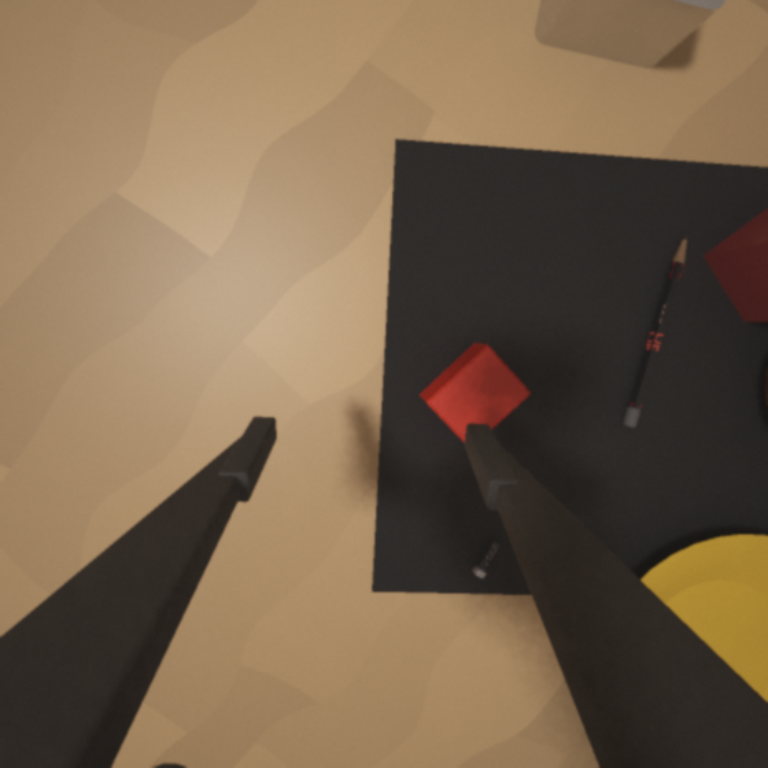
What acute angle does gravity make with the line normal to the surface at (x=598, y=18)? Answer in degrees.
90 deg
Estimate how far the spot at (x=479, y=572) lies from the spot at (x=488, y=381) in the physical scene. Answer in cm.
11.5 cm
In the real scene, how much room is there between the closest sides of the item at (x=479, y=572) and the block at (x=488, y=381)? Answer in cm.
6.5 cm
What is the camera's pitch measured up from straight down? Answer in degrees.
7 deg
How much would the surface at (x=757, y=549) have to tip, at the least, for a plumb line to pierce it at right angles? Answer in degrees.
24 deg
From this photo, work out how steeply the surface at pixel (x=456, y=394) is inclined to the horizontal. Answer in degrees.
0 deg
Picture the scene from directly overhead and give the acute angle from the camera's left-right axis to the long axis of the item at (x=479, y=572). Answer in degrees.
60 deg
